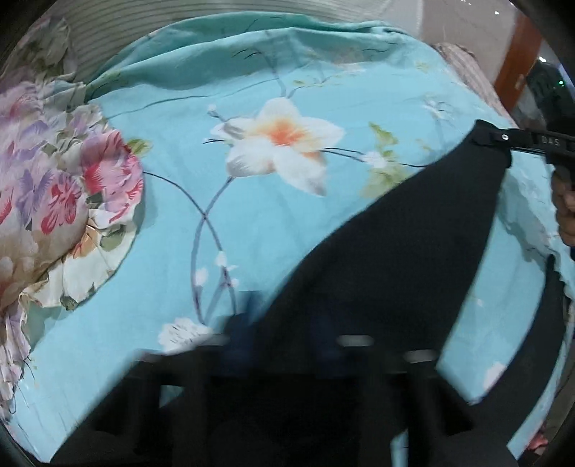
Taking 200 mm as the threshold, is the spot at pixel (152, 202) beyond it from the camera? Yes or no? -> no
Taking 200 mm as the threshold, is the spot at pixel (383, 262) beyond it from the camera? Yes or no? -> no
Taking 100 mm as the threshold, is the spot at pixel (336, 185) beyond it from the camera? Yes or no? -> yes
Taking 50 mm as the threshold, is the spot at pixel (443, 264) beyond it from the camera? Yes or no? -> yes
Taking 360 mm as the threshold, is the spot at pixel (346, 96) beyond it from the camera? Yes or no? -> no
Taking 76 mm as the threshold, is the spot at pixel (408, 266) beyond it from the camera? Yes or no? -> yes
From the camera, how far is the spot at pixel (202, 65) in millimetres? -> 168 mm
